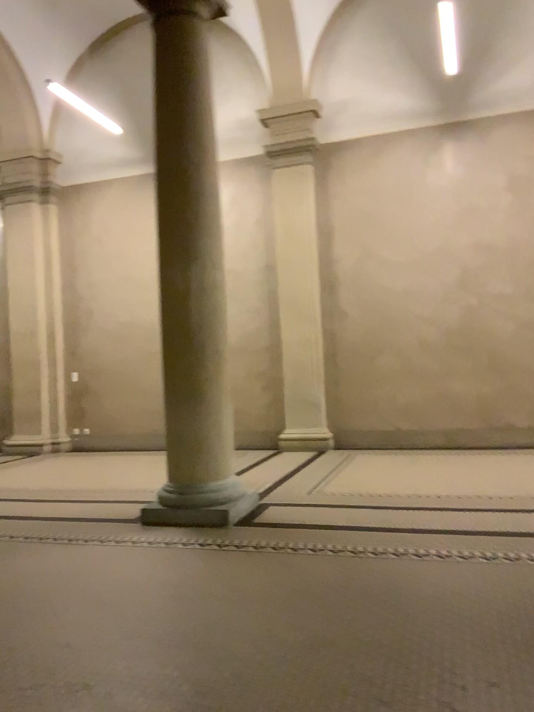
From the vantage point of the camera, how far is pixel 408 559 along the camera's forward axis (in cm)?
345

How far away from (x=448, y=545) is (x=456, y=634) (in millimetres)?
1266

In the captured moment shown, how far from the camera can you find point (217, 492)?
449 cm

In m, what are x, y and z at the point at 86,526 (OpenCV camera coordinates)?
(-1.33, 1.31, 4.39)

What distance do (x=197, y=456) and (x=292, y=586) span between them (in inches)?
64.6

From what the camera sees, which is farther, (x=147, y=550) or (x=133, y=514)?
(x=133, y=514)

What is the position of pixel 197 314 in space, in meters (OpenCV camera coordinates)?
(-0.52, -0.26, 4.52)

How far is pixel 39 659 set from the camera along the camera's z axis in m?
2.37

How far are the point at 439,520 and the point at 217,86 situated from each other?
376 cm

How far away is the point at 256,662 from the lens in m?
2.29

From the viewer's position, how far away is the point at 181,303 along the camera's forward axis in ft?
15.0

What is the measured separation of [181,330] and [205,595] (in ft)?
7.04

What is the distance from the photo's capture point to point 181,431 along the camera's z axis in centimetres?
457

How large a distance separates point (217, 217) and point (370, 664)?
11.0 feet

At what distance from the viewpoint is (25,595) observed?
10.1 feet

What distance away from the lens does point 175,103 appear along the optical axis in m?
4.56

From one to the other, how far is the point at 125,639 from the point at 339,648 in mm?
900

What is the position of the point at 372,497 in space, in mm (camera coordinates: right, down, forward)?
(856, 1198, 4754)

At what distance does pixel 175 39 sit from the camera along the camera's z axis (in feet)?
14.9
